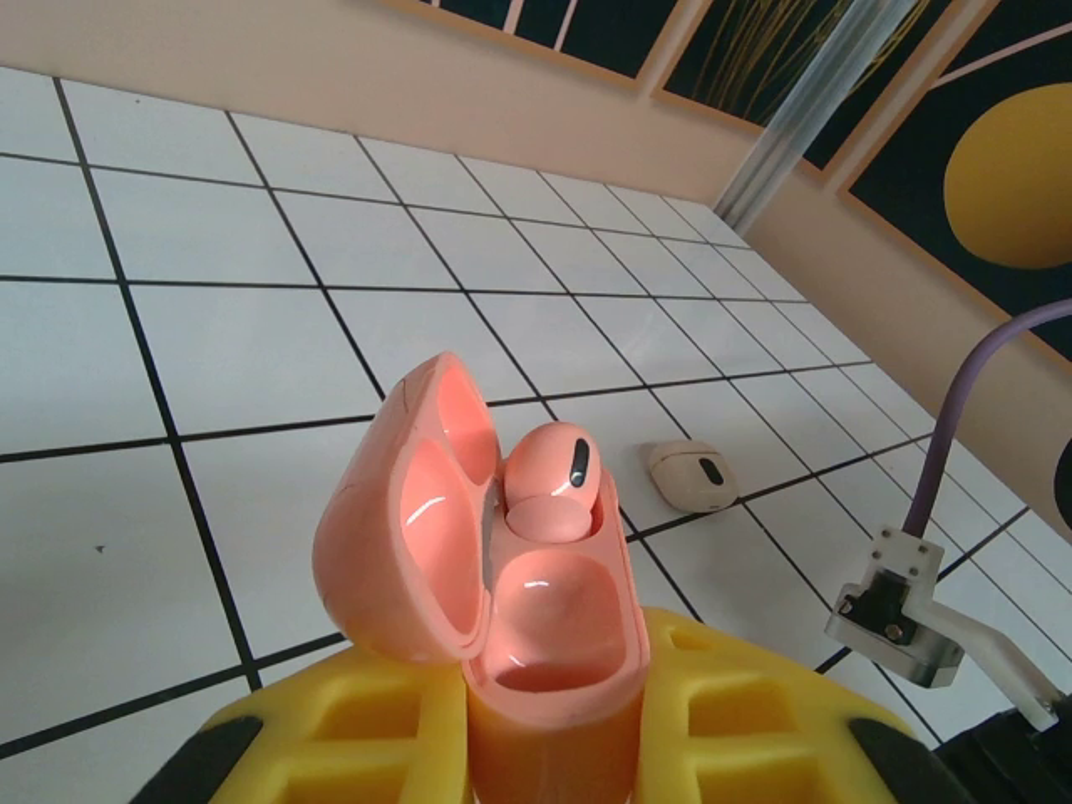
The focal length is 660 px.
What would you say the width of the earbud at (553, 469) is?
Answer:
14 millimeters.
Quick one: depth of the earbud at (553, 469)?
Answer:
97 millimeters.
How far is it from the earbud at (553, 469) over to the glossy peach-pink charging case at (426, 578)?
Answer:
31 millimeters.
